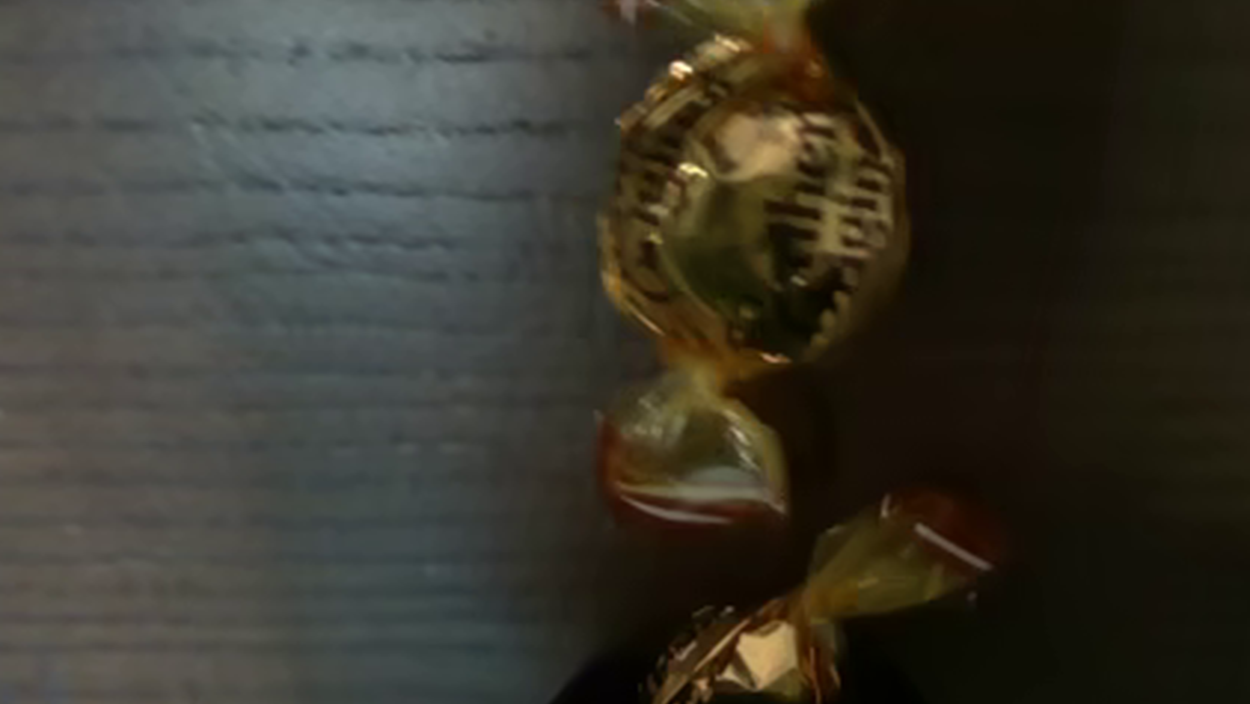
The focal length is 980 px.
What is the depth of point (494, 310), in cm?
8.7
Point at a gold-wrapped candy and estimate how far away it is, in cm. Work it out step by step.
Location: (752, 227)
Endpoints: (619, 170), (901, 170)
Span in pixels = 901 − 619 = 282 px
True span ≈ 2.0 cm
Distance from the camera = focal length × true span ÷ span in pixels = 980 × 2.0 ÷ 282 = 7.0 cm
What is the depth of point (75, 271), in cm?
8.5
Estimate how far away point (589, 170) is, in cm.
8.3
